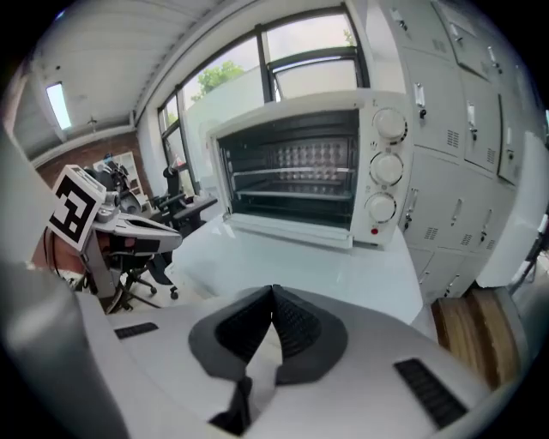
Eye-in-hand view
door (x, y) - x=290, y=231
